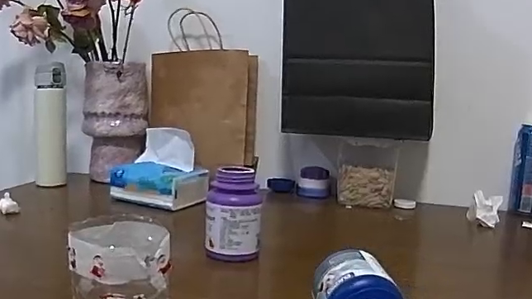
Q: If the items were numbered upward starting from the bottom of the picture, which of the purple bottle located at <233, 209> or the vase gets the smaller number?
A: The purple bottle.
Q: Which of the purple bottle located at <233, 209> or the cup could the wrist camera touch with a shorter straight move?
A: The cup.
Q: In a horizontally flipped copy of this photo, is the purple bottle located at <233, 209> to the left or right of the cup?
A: Left.
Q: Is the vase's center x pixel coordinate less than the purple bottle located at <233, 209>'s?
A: Yes.
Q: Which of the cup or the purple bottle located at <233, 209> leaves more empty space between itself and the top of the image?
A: The cup.
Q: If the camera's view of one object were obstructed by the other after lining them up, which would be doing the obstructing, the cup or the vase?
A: The cup.
